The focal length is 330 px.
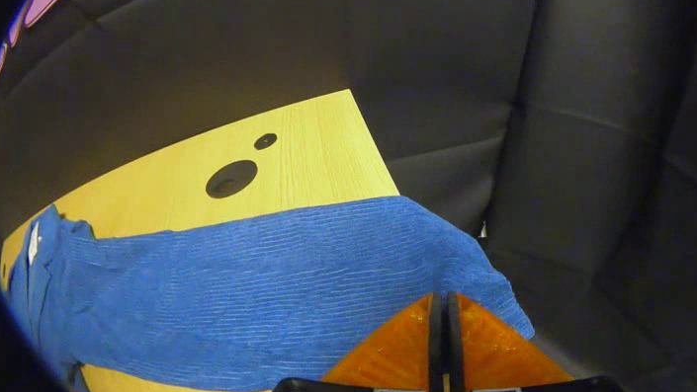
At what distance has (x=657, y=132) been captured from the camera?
26.0 centimetres

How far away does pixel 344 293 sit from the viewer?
16.1 centimetres

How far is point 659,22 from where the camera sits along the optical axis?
7.17 inches

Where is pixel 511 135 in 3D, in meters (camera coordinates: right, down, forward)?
(0.281, -0.121, 0.489)

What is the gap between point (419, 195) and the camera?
22.38 inches

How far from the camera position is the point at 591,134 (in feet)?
1.16

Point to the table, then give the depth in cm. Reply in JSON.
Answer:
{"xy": [295, 153], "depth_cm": 30.3}

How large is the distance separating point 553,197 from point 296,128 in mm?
442

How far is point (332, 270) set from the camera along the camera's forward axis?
174 millimetres

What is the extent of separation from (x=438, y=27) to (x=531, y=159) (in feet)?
0.99

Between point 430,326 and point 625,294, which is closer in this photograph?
point 430,326

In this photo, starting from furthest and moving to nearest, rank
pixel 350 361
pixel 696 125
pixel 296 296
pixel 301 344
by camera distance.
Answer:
1. pixel 696 125
2. pixel 296 296
3. pixel 301 344
4. pixel 350 361

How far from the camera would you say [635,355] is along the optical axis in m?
0.37

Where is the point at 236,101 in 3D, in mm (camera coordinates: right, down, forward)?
(-155, -136, 385)

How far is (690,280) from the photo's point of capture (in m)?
0.25

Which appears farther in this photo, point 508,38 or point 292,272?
point 508,38

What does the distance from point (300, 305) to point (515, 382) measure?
0.387ft

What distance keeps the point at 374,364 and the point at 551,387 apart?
0.06 metres
